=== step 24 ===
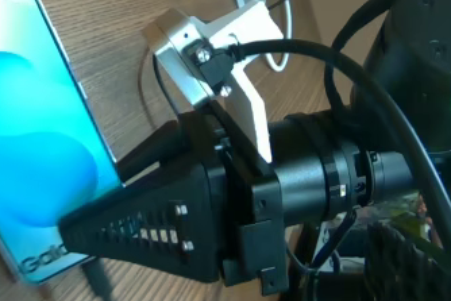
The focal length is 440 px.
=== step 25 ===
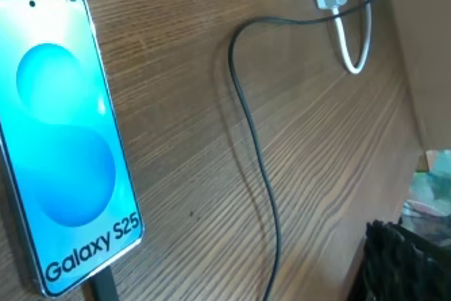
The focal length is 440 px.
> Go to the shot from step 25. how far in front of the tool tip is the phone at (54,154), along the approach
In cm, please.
10.9 cm.
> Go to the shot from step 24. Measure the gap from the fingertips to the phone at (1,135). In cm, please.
12.8 cm.
